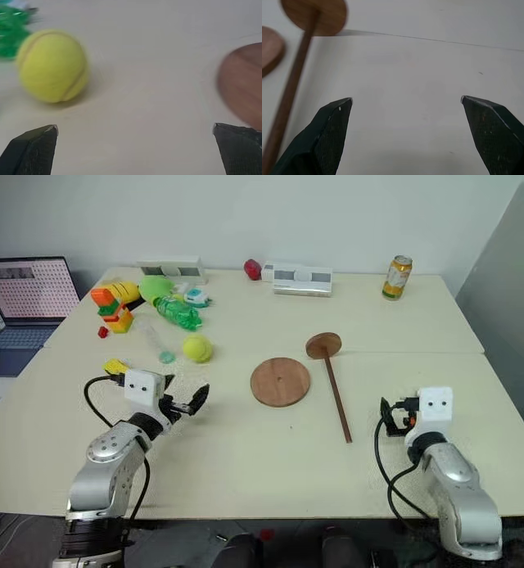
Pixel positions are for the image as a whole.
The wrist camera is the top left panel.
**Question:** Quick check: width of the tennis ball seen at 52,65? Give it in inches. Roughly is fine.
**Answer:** A gripper closing on the tennis ball seen at 52,65 needs an opening of about 2 inches.

